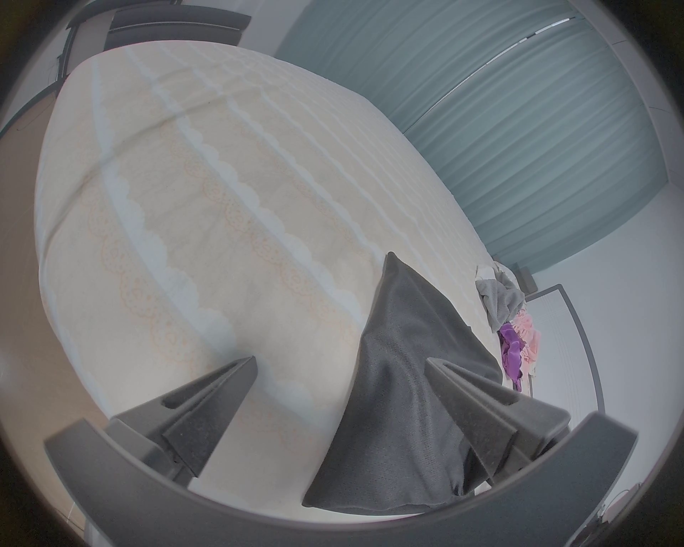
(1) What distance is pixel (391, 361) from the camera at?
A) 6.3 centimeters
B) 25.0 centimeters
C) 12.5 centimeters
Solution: C
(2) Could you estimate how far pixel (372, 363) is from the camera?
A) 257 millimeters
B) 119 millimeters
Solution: B
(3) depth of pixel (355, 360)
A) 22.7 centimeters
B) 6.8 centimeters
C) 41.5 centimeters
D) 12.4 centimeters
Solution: D
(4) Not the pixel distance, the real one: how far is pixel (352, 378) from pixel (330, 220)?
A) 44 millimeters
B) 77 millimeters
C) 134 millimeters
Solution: C
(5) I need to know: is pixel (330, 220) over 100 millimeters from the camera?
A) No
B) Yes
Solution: B
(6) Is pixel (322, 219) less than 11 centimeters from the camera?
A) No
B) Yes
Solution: A
